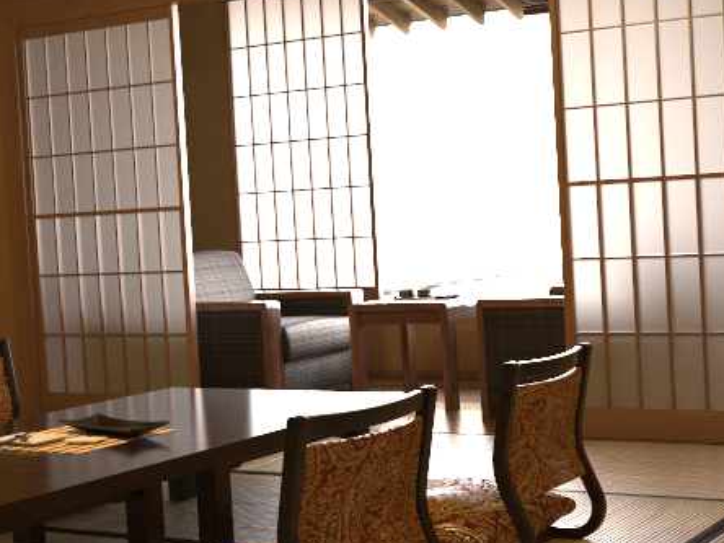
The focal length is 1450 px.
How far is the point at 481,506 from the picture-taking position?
12.5 ft

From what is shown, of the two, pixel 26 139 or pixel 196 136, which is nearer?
pixel 26 139

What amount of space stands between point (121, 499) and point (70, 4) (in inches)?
154

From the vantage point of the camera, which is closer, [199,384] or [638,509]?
[638,509]

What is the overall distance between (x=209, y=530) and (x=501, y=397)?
35.7 inches

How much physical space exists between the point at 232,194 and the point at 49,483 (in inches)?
213

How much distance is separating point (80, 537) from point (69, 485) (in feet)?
3.80

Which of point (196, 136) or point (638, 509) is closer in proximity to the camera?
point (638, 509)

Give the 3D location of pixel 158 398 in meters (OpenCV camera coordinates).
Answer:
(-0.67, 0.42, 4.79)

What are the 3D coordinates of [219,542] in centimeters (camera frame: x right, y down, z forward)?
(-38, 73, 389)

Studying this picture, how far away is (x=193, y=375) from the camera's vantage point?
6.74 metres

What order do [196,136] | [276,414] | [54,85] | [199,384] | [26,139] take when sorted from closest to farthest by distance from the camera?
[276,414]
[199,384]
[26,139]
[196,136]
[54,85]

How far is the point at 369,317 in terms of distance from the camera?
22.5ft

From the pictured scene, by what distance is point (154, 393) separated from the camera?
4940 mm

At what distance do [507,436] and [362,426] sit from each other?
725 mm

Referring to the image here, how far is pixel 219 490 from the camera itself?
3.89m

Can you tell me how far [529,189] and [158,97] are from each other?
495 centimetres

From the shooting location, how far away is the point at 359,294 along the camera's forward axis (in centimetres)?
760

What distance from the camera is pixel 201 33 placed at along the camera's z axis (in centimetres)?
870

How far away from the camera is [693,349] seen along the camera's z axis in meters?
7.84

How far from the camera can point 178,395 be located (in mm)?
4854

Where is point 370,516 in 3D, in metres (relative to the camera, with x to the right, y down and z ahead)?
(0.02, 0.51, 3.04)

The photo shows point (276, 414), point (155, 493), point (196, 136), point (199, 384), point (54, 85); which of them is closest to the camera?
point (155, 493)
